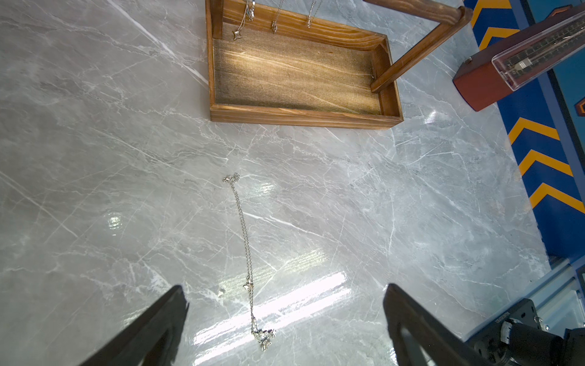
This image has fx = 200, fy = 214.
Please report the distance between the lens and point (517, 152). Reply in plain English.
The distance from the camera to point (517, 152) comes out to 548 mm.
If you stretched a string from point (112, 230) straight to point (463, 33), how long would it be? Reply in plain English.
Measured point to point, point (112, 230) and point (463, 33) are 799 mm apart.
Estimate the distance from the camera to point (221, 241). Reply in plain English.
Along the camera's viewing axis, point (221, 241) is 250 mm out.
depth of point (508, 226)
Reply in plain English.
The distance from the camera to point (508, 226) is 440 mm.
